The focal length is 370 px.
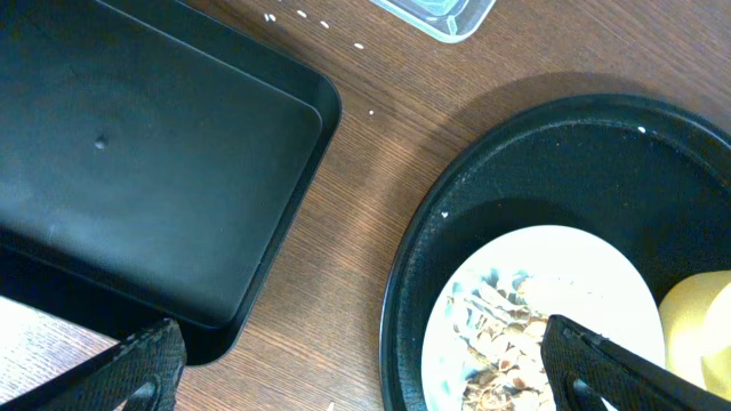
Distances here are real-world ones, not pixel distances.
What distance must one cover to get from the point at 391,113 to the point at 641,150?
0.686ft

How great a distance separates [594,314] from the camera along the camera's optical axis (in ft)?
0.919

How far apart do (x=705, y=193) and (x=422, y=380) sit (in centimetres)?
28.4

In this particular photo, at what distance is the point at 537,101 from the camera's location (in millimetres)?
290

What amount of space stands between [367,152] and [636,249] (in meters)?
0.231

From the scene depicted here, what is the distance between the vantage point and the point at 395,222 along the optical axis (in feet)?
0.884

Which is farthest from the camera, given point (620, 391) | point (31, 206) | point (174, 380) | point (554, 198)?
point (554, 198)

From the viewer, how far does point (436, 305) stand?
25.1 centimetres

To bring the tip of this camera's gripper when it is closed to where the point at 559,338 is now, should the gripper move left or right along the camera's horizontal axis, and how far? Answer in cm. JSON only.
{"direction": "right", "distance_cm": 4.7}

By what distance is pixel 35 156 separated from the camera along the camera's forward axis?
23.3 centimetres

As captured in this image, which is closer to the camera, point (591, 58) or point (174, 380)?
point (174, 380)

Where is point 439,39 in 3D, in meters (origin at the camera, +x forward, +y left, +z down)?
(0.276, -0.054, -0.125)

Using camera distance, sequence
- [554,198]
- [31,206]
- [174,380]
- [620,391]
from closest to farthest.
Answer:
[620,391] → [174,380] → [31,206] → [554,198]

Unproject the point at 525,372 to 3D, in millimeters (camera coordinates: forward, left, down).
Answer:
(262, -113, 118)

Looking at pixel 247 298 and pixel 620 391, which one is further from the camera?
pixel 247 298

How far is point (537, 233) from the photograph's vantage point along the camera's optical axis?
0.267 meters

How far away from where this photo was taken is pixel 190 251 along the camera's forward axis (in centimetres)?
24.5

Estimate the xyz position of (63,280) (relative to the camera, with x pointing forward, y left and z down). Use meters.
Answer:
(0.229, 0.189, 0.046)

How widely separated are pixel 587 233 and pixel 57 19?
1.277 ft

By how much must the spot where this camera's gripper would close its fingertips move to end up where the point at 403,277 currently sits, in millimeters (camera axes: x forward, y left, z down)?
(164, -27, 16)

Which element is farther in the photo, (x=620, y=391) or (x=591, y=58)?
(x=591, y=58)

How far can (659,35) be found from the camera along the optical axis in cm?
31.0

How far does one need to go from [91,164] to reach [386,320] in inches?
8.57

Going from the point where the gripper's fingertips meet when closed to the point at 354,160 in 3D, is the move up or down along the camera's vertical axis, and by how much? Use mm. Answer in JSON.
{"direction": "up", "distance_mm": 67}

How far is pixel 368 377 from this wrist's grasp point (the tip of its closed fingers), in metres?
0.189

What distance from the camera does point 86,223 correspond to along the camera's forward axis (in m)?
0.236

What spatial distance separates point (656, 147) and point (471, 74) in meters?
0.168
